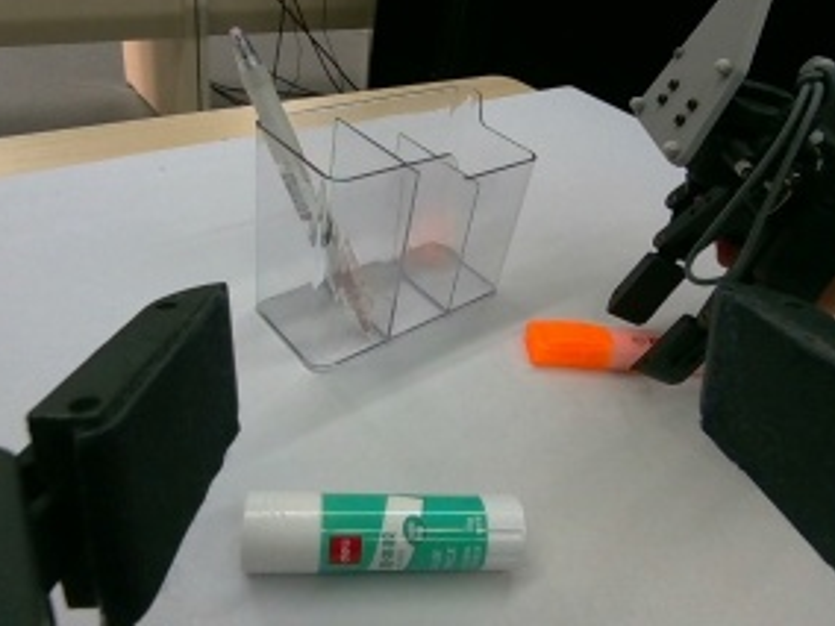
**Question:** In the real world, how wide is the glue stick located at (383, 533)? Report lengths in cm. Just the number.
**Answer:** 2.5

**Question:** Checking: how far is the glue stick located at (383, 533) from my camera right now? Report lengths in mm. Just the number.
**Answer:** 211

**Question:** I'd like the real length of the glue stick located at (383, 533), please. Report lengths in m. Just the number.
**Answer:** 0.095

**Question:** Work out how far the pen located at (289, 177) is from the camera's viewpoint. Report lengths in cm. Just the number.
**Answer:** 26.2

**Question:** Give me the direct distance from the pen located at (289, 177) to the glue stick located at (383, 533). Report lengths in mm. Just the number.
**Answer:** 142

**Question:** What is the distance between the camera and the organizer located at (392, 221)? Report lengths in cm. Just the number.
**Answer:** 26.9

